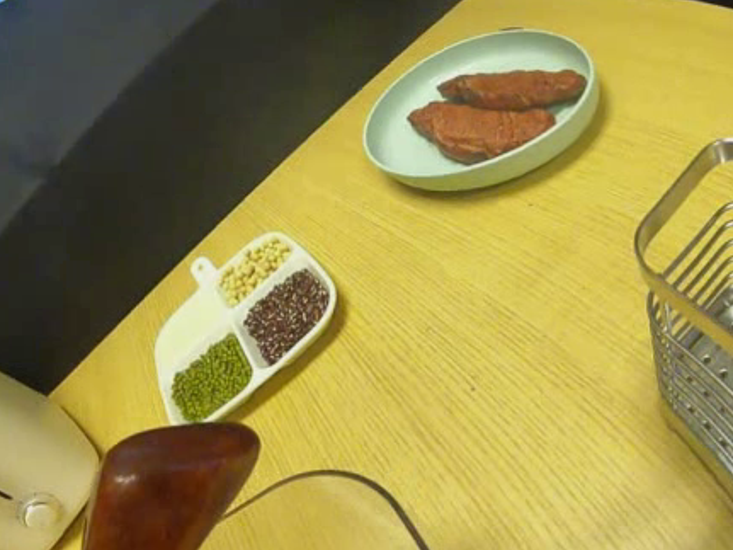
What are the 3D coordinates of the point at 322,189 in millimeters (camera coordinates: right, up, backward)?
(-36, 87, -498)

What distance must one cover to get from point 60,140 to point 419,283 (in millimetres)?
373

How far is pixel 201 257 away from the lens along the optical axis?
51.0 cm

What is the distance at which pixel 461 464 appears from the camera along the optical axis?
0.814 feet

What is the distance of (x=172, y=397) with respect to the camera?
388mm

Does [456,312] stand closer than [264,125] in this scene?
Yes

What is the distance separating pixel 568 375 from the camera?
9.89 inches

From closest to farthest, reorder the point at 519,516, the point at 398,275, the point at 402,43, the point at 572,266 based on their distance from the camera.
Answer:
the point at 519,516 → the point at 572,266 → the point at 398,275 → the point at 402,43

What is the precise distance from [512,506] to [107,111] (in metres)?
0.499

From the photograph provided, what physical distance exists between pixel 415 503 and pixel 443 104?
0.336m

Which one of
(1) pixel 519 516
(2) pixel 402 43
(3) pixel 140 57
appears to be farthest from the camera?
(2) pixel 402 43

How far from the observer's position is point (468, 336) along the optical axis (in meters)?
0.303

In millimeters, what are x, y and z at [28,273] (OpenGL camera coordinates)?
(-344, 10, -487)

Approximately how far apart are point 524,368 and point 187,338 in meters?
0.285

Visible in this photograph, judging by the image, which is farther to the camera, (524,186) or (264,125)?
(264,125)

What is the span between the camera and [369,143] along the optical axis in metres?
0.446

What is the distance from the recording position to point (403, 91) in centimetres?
47.1

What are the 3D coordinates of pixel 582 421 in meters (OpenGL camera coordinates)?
(0.105, -0.066, -0.231)

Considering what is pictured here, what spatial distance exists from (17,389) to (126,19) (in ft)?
1.367

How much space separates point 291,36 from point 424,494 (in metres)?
0.495

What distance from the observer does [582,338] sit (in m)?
0.261

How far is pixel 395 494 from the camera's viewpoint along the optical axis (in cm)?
25.2
